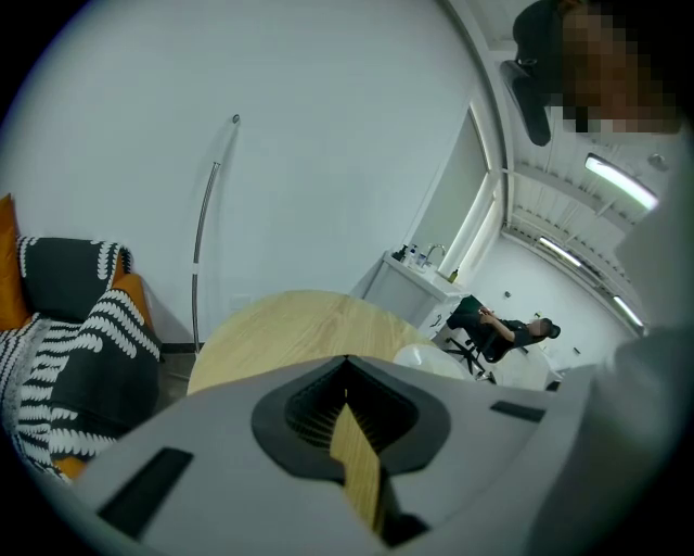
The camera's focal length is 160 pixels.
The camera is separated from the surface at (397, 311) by 1.014m.
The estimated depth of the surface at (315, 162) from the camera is 0.563m.
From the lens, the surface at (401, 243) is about 1.146m away.
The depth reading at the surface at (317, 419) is 0.072m.
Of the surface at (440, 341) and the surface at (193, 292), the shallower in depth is the surface at (193, 292).
